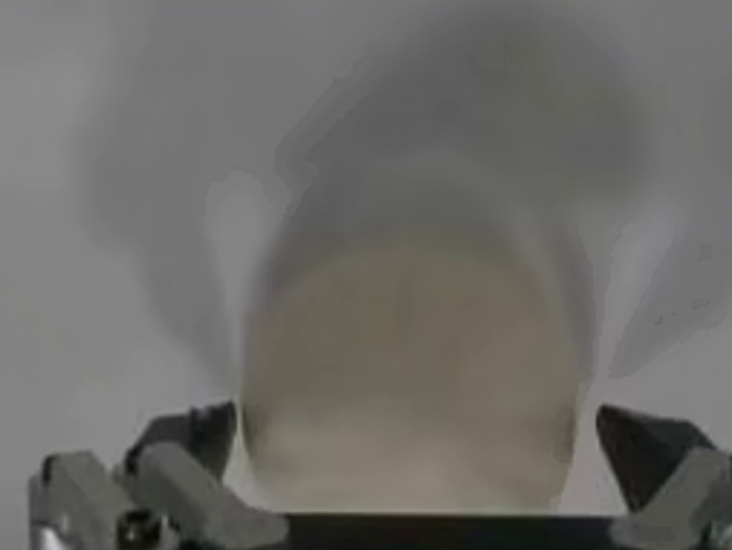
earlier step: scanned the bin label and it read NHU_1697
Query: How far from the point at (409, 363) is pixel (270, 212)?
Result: 5.4 cm
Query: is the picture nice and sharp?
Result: no, it's pretty blurry and dim, with soft shadows.
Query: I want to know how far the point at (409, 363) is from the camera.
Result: 25.2 cm
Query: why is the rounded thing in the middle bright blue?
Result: it isn't blue, it's a pale beige or tan colour.
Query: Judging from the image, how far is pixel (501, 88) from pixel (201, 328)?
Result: 9.6 cm
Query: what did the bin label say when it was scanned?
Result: NHU_1697
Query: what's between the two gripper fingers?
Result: a pale rounded object
